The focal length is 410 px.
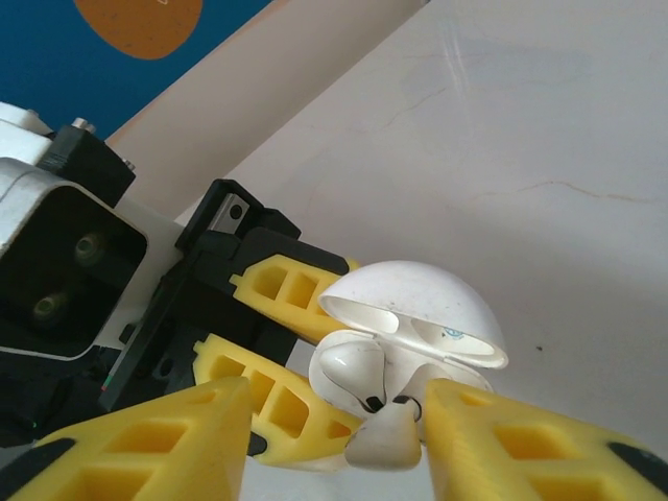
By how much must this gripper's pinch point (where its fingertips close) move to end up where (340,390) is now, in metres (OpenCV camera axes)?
(0.001, 0.002, 0.010)

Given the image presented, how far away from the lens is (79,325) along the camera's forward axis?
12.6 cm

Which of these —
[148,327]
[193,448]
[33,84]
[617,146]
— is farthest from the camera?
[33,84]

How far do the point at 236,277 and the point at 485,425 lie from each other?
0.10 meters

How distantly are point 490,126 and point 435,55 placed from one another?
0.620ft

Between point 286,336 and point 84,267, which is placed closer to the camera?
point 84,267

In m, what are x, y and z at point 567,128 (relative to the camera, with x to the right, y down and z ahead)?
(0.214, -0.111, 0.370)

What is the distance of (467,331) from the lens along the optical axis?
0.10 metres

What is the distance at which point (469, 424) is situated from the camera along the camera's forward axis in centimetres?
6.9

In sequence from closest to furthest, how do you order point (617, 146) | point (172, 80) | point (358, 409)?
point (358, 409) < point (617, 146) < point (172, 80)

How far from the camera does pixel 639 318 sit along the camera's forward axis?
0.25 metres

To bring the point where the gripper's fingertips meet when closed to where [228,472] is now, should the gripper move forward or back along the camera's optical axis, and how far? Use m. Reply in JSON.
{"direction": "back", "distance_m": 0.017}

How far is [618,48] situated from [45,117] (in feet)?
2.18

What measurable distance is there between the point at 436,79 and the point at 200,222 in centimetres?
44.3

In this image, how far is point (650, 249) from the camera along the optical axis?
0.28m

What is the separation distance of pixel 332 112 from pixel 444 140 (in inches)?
8.08

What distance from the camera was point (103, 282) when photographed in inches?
5.12

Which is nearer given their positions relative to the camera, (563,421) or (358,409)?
(563,421)

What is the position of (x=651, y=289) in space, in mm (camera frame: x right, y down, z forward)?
(205, 25, 260)

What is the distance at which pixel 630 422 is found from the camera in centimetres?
22.6

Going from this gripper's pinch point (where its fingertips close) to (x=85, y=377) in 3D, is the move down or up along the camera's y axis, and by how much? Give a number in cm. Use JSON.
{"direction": "down", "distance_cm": 8.3}

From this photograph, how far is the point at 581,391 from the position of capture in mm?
245

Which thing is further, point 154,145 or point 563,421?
point 154,145

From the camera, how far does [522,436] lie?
0.07 meters

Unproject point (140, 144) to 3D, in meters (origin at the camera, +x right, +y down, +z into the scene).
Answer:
(-0.282, -0.156, 0.599)

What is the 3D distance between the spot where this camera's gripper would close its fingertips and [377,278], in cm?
3.0

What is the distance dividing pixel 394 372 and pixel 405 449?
0.02 m
